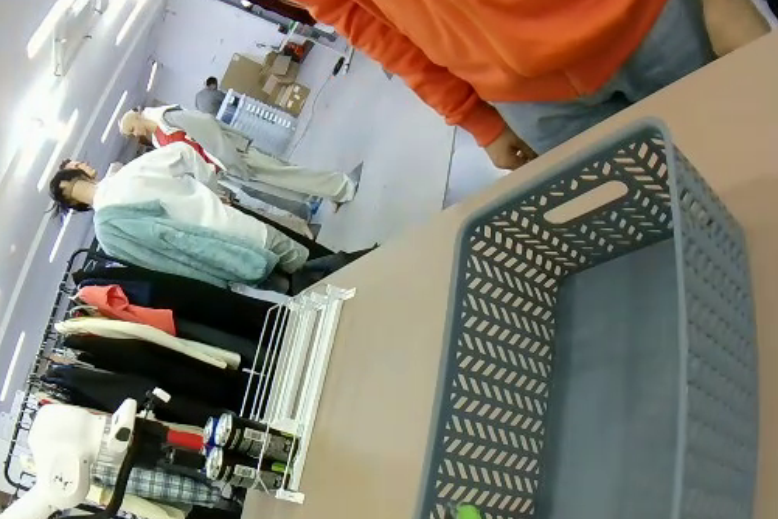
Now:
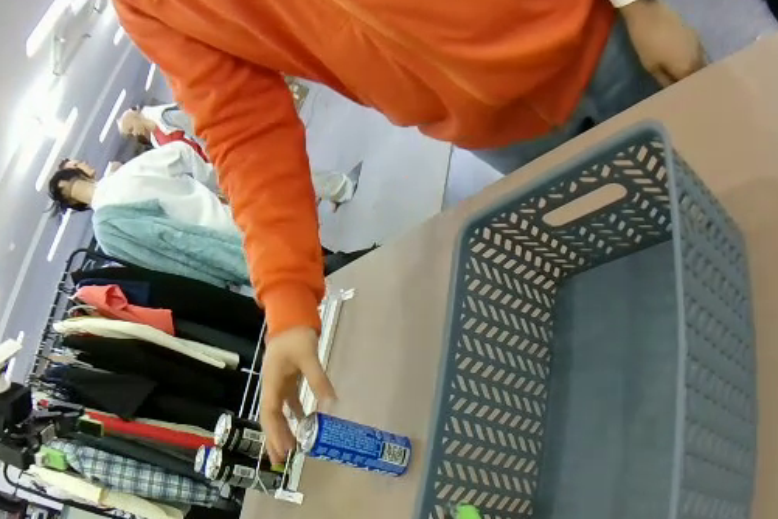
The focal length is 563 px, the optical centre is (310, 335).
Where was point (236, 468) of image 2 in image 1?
[237, 468]
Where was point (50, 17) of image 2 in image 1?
[51, 18]
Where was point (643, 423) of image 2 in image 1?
[645, 421]
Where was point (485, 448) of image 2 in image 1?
[486, 447]
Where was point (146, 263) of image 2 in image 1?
[147, 263]
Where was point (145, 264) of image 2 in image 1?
[146, 265]
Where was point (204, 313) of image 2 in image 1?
[205, 313]
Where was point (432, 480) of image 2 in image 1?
[433, 479]
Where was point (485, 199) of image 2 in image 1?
[486, 198]
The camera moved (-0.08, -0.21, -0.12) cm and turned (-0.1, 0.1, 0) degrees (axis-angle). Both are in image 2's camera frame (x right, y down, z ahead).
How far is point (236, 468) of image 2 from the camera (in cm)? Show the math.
Same point in image 1: (237, 468)
Lens distortion: small
Without the rotation = (237, 468) rotated by (0.1, -0.1, 0) degrees = (236, 467)
Shift in y = 467 − 468 = -1 px, too small to triangulate
Estimated depth ≈ 91.2 cm
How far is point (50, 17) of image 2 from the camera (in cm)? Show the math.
Same point in image 1: (51, 18)
Lens distortion: too large to triangulate
Estimated depth ≈ 314.0 cm
